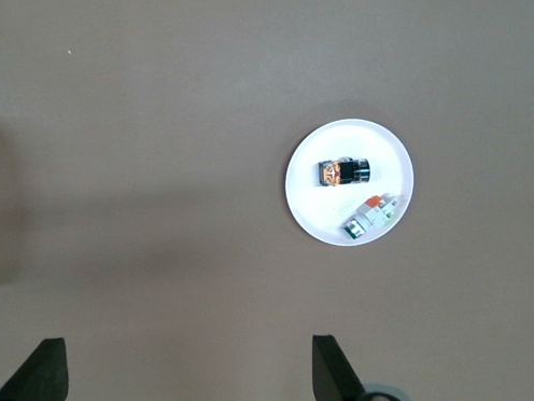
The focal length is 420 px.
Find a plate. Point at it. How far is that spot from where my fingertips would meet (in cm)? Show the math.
Where the fingertips would meet: pixel (189, 344), depth ~ 16.4 cm
Plate: pixel (320, 209), depth ~ 62.0 cm
Forward = object depth - fingertip depth = 62.0 - 16.4 = 45.6 cm
Right of the fingertips ~ 16.4 cm
Down from the fingertips ~ -3.4 cm
Total distance = sqrt(forward**2 + right**2 + down**2) = sqrt(45.6**2 + 16.4**2 + (-3.4)**2) = 48.6 cm
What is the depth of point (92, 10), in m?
0.58
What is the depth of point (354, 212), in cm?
61.9
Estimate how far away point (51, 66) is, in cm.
59.6
